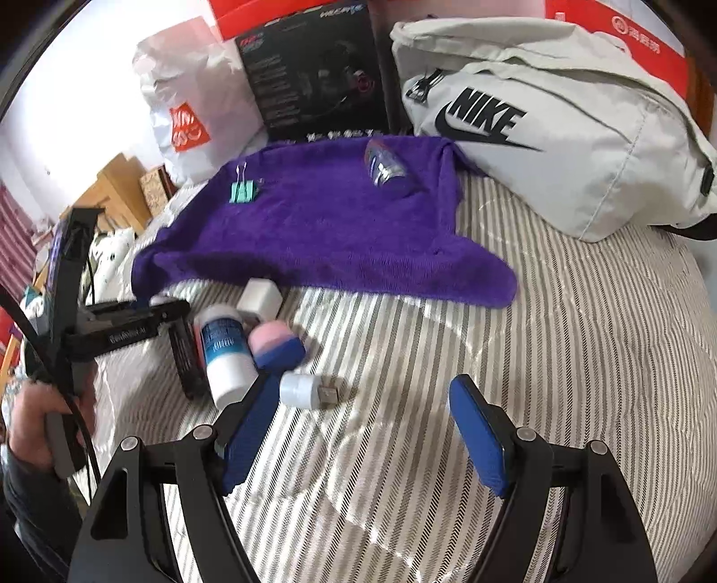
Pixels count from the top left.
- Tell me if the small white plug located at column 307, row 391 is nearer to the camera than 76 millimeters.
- No.
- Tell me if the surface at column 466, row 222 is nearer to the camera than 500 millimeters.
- Yes.
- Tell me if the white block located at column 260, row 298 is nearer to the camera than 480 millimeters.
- Yes.
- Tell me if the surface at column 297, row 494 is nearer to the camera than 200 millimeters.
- Yes.
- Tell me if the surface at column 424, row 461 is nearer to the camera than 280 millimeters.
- Yes.
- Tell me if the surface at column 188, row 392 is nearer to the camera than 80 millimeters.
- No.
